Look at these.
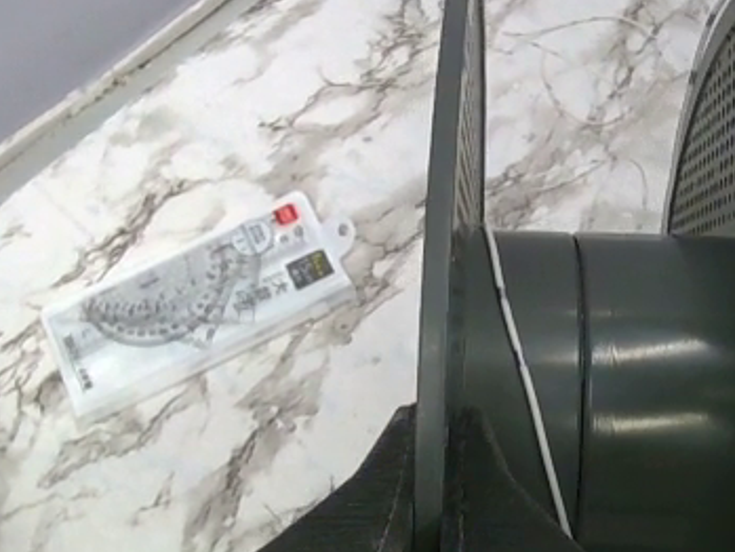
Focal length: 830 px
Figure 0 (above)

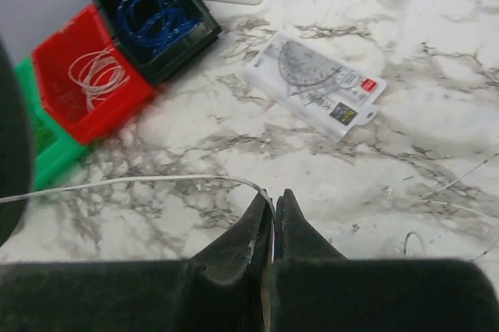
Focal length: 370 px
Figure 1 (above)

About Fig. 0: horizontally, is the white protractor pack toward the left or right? left
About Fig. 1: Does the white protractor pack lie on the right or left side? right
